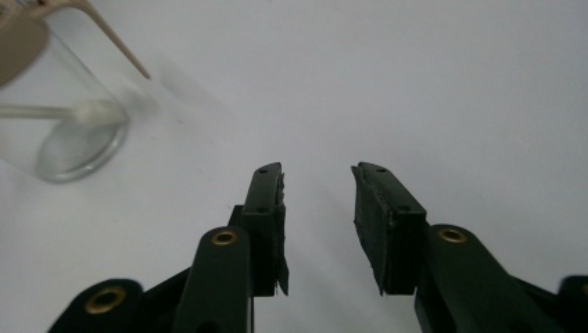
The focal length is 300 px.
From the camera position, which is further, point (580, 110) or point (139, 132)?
point (139, 132)

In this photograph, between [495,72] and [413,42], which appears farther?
[413,42]

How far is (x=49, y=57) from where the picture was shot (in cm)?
17.0

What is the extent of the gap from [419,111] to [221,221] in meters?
0.143

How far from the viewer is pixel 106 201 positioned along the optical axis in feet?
0.653

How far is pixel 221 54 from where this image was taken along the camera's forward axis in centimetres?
26.0

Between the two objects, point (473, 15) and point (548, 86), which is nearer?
point (548, 86)

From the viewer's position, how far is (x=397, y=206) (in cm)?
7.4

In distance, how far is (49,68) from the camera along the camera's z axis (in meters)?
0.171

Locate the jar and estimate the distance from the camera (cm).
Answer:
[56,104], 18.1 cm

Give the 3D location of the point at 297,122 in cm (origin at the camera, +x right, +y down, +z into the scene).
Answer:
(0.3, -3.0, 20.7)

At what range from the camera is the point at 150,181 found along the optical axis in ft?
0.661

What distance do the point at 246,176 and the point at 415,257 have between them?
0.133 metres

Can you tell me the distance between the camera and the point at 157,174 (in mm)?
204

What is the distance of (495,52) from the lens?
0.213m

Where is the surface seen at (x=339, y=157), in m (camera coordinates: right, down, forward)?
(0.028, -0.005, 0.188)

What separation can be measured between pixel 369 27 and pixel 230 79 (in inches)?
4.80

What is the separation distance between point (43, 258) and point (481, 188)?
262 millimetres
